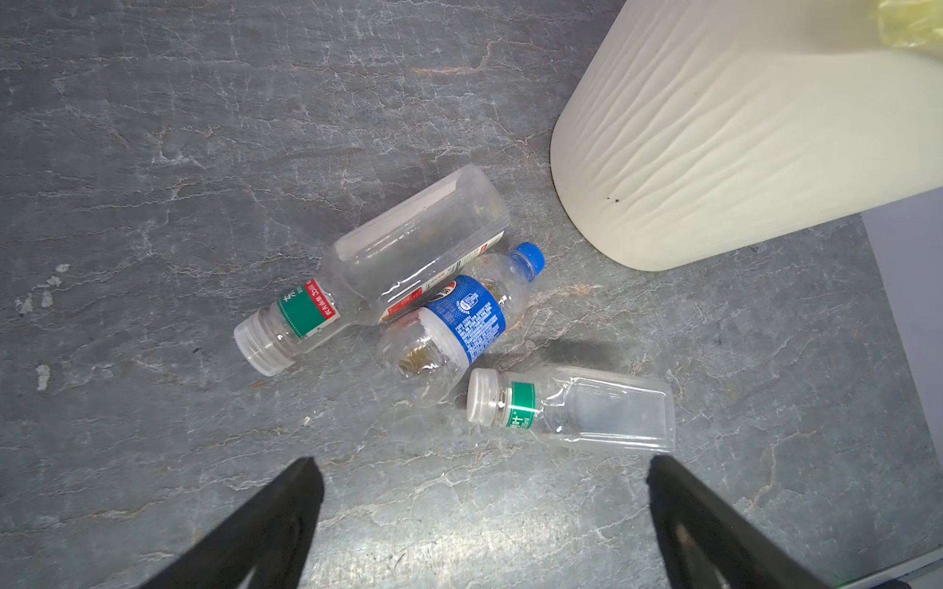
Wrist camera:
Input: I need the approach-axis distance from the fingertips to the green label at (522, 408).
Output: For the fingertips to be even with the green label at (522, 408), the arm must advance 127 millimeters.
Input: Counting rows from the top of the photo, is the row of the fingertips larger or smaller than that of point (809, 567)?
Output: The row number is smaller for the fingertips.
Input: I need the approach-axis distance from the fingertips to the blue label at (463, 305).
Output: For the fingertips to be even with the blue label at (463, 305), the arm must advance 152 millimeters.
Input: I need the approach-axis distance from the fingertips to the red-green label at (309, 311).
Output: For the fingertips to be even with the red-green label at (309, 311), the arm must advance 133 millimeters.
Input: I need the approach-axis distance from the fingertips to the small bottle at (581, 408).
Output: For the fingertips to be even with the small bottle at (581, 408), the arm must advance 129 millimeters.
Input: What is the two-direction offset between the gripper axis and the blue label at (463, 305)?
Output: The in-plane displacement from the gripper axis to the blue label at (463, 305) amounts to 8 millimeters to the left and 31 millimeters down.
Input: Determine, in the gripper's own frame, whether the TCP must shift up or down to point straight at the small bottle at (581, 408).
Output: To aim directly at the small bottle at (581, 408), the end effector must shift, in its own frame, down.
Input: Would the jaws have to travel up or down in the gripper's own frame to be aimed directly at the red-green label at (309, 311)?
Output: In gripper coordinates, pointing straight at the red-green label at (309, 311) requires the gripper to move down.
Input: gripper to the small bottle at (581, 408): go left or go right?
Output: Relative to the gripper, the small bottle at (581, 408) is on the right.
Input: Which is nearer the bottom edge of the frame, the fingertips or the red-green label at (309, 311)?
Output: The fingertips are closer to the bottom edge than the red-green label at (309, 311).
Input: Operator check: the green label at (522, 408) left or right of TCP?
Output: Relative to the gripper, the green label at (522, 408) is on the right.
